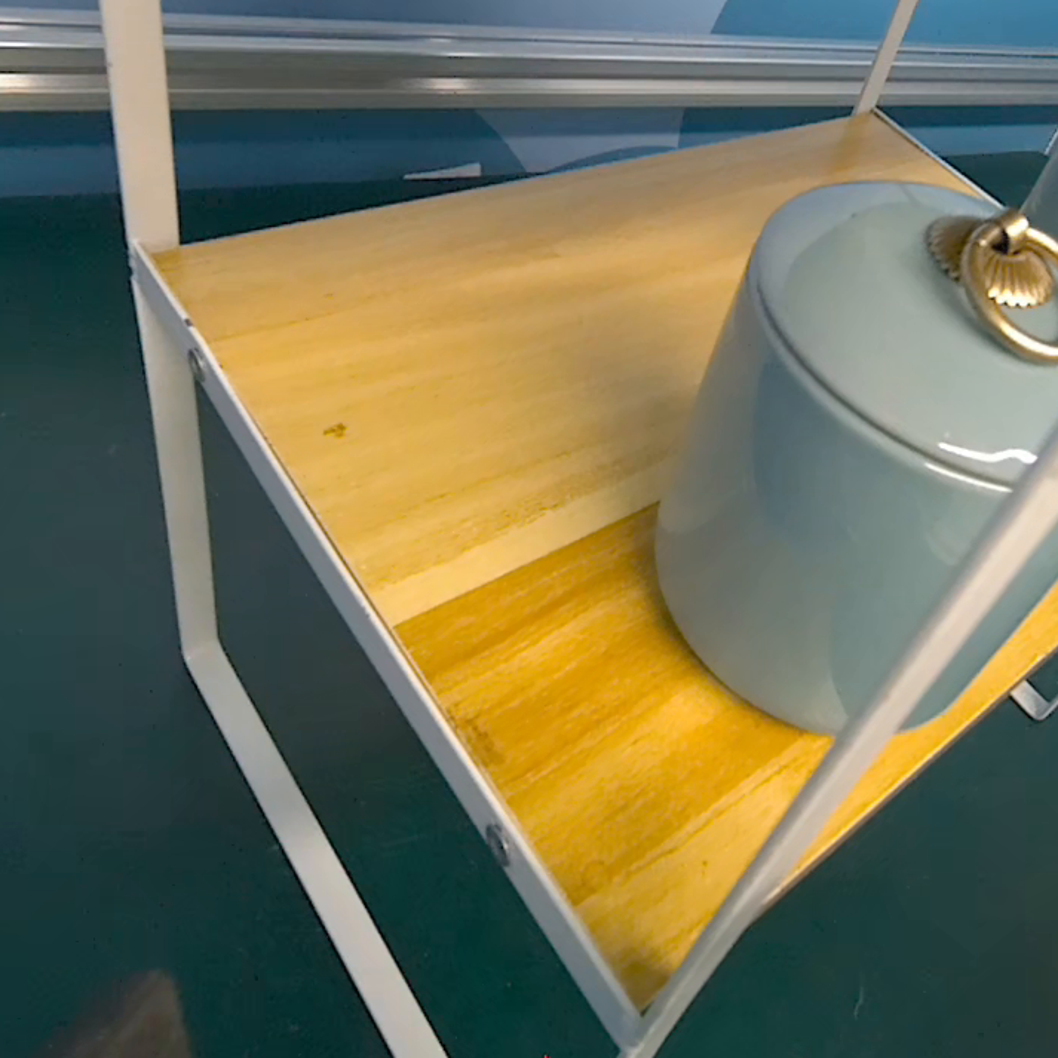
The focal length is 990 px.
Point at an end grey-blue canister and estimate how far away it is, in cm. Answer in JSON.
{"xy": [876, 416], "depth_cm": 14.9}
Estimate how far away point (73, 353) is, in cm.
41.0
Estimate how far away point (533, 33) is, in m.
0.529
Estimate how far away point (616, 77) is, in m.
0.551
